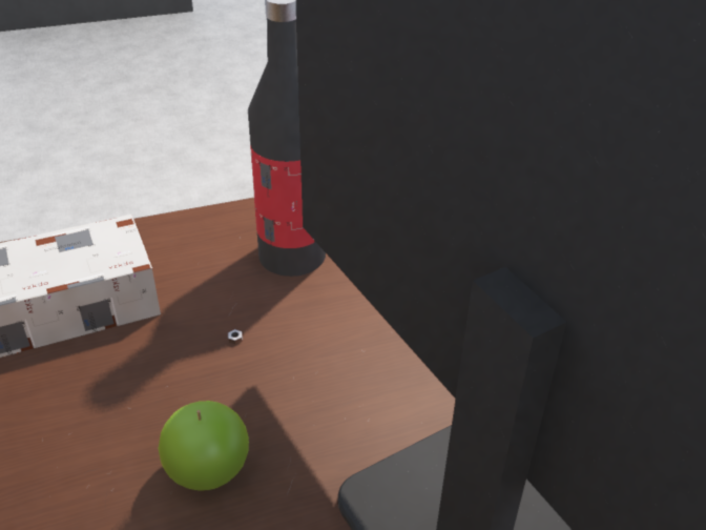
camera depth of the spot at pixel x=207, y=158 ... 2299 mm
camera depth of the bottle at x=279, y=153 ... 801 mm
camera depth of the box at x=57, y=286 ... 791 mm
